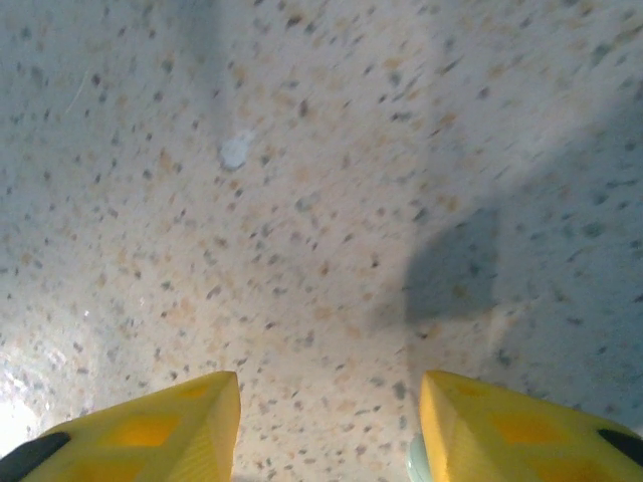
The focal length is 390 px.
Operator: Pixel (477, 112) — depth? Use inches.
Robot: 3.3 inches.
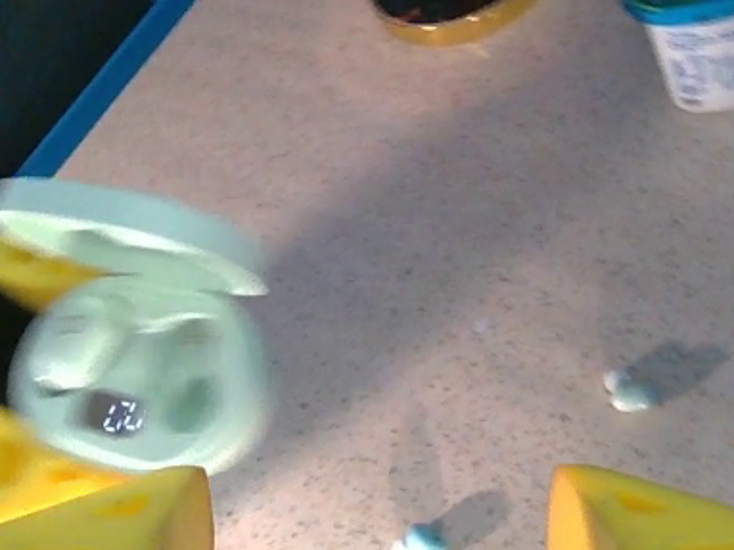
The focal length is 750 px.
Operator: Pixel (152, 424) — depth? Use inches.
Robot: 6.1 inches.
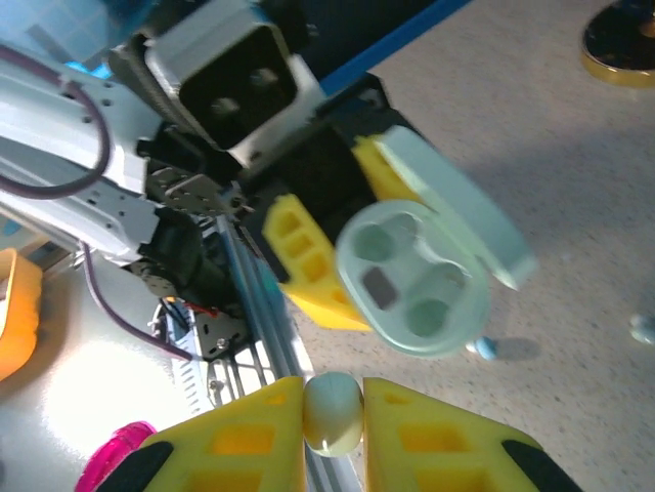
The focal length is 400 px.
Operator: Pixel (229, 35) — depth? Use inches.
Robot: 5.1 inches.
